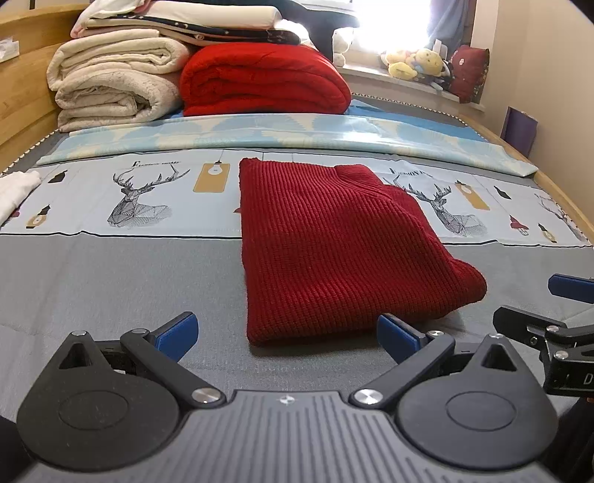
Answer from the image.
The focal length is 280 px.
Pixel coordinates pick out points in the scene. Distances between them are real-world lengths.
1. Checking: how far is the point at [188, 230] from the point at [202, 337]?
188 mm.
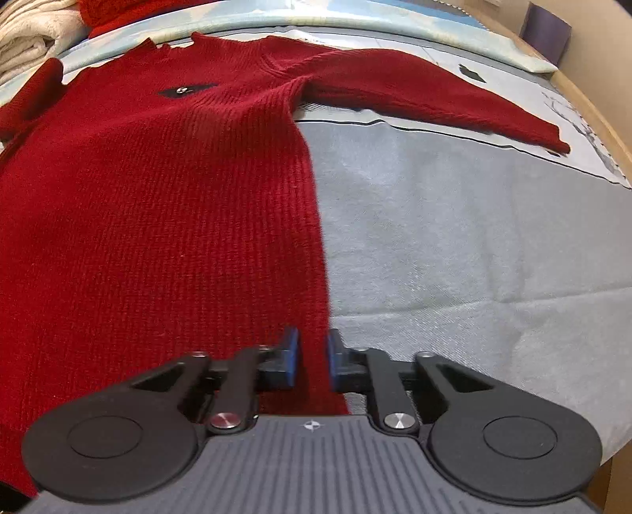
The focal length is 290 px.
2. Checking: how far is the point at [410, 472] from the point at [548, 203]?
347 mm.
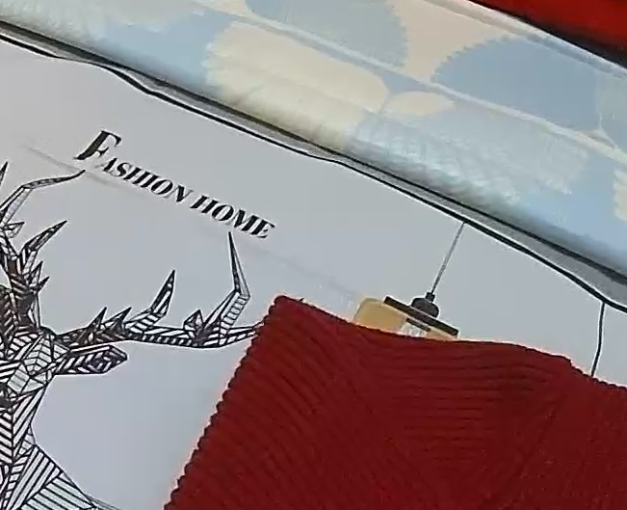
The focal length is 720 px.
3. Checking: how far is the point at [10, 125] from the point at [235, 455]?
269 mm.
